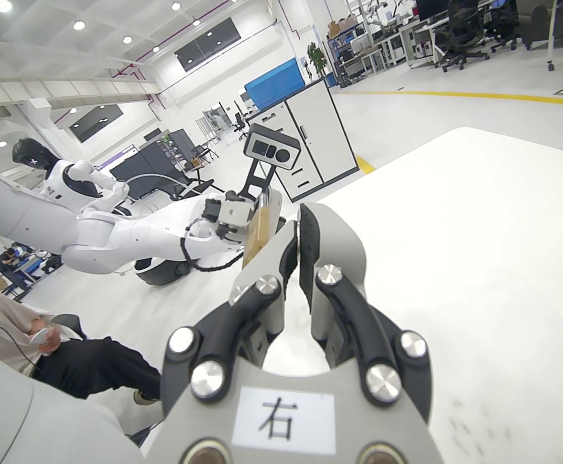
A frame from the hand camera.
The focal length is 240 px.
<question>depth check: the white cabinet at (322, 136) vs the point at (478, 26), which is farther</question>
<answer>the point at (478, 26)</answer>
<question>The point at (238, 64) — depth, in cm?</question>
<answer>565.3 cm</answer>
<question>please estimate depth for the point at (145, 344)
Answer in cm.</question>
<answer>174.4 cm</answer>
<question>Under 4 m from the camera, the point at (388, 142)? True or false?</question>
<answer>true</answer>
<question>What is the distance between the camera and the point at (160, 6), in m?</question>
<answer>4.430 m</answer>
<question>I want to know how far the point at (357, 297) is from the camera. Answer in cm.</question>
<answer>8.1 cm</answer>
